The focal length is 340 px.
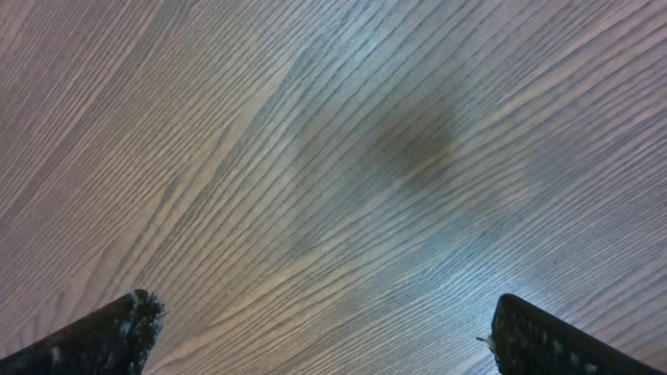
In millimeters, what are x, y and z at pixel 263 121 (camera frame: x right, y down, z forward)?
(-53, -51, 268)

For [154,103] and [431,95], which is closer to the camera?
[431,95]

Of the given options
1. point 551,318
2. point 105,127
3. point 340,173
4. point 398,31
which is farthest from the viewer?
point 105,127

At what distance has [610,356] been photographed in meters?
0.061

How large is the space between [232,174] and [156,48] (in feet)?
0.379

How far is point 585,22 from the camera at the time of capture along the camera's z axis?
220mm

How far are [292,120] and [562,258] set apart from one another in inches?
9.26

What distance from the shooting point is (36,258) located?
33.5cm

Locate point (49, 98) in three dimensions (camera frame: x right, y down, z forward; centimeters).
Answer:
(-24.4, -7.6, 29.0)

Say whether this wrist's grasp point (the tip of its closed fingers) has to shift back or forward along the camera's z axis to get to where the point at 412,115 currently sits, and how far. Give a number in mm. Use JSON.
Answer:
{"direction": "forward", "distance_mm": 155}

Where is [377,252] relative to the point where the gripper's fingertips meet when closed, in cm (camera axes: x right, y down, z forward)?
(3.9, 2.0, 18.5)

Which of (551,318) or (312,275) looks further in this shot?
(312,275)

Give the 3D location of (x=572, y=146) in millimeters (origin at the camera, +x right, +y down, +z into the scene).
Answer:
(173, -28, 239)

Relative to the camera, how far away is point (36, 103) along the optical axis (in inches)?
11.57

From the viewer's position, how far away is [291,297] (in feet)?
0.993

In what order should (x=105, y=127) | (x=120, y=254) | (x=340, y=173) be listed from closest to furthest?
(x=340, y=173)
(x=105, y=127)
(x=120, y=254)

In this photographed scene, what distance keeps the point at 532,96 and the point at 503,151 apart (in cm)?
4.2

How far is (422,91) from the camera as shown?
0.245 m

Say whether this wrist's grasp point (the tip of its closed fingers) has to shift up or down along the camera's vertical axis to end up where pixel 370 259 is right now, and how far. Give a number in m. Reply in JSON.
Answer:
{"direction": "down", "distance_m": 0.027}

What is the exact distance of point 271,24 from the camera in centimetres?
24.9

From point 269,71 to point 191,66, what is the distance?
0.211 feet

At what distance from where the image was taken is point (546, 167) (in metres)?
0.245

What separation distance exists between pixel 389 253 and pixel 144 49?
25.7 centimetres

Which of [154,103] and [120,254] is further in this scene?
[120,254]

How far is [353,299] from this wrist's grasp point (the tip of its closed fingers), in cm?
21.0

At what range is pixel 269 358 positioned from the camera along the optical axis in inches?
12.69
